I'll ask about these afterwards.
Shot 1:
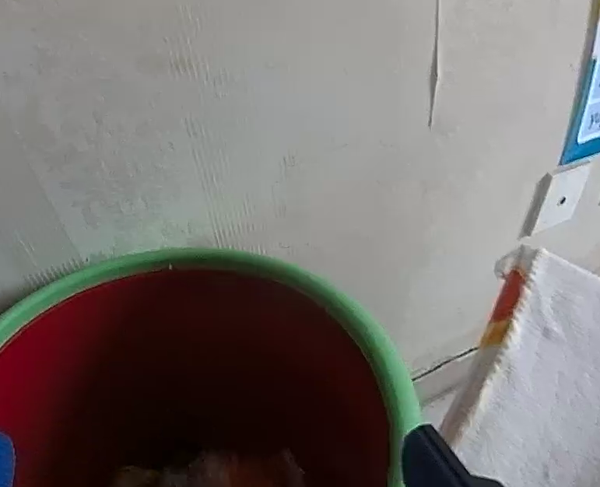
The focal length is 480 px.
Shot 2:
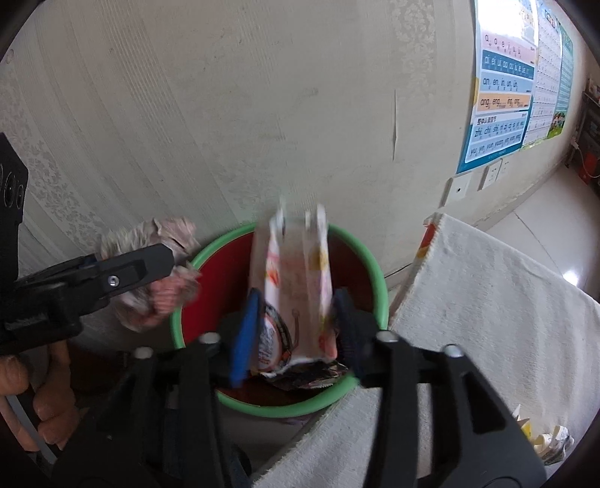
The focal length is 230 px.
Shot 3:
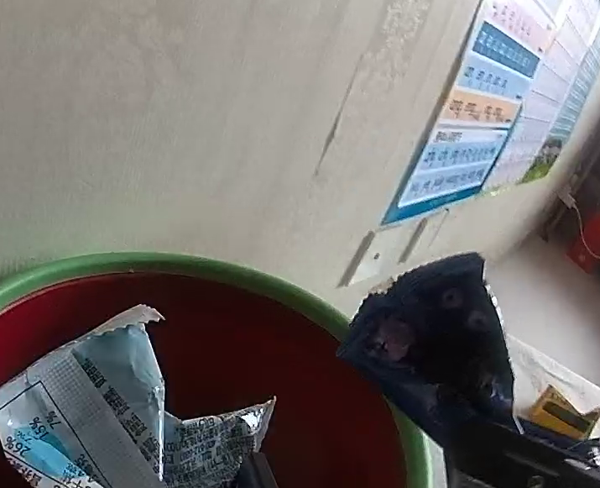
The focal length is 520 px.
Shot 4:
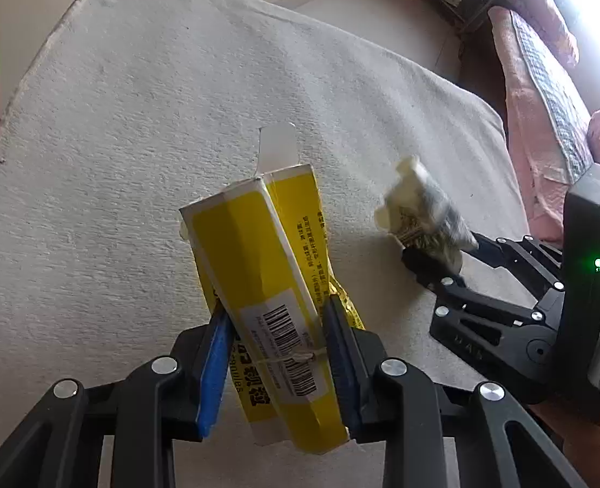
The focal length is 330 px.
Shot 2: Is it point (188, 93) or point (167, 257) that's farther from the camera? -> point (188, 93)
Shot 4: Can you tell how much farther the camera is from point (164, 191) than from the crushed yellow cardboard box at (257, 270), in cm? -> 7.2cm
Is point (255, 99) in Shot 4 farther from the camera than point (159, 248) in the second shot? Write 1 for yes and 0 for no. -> 1
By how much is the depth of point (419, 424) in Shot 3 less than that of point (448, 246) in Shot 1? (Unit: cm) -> 28.2cm
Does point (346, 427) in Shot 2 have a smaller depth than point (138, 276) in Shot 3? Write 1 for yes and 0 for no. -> 1
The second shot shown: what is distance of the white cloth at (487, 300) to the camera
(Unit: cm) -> 19.7cm
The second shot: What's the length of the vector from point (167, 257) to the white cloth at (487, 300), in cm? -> 31.4cm
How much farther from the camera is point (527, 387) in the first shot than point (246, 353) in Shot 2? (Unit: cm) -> 15.1cm
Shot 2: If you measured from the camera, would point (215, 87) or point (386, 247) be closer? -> point (215, 87)
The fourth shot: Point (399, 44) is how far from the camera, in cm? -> 125.4cm
